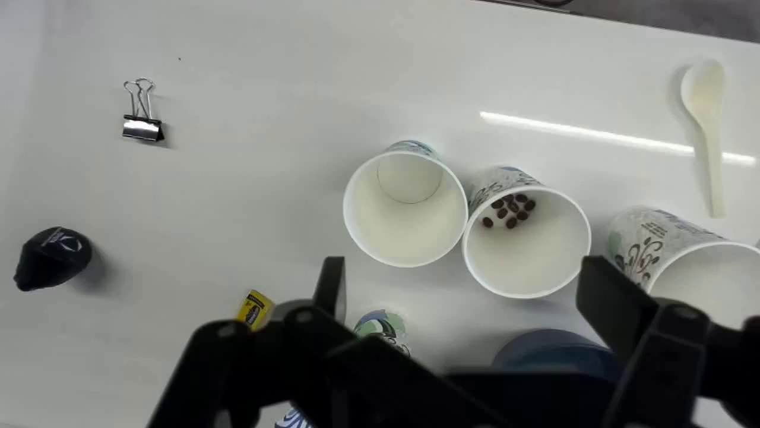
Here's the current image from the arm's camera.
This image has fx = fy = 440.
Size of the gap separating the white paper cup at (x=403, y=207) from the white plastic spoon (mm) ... 195
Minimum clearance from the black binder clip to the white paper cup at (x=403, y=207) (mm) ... 194
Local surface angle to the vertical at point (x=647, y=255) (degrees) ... 7
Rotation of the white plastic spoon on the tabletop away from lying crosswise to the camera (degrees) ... 75
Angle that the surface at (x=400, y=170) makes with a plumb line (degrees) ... 89
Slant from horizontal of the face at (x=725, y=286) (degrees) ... 3
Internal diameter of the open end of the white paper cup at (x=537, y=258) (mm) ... 82
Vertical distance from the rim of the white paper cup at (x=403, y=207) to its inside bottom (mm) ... 108
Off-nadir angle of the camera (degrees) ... 23
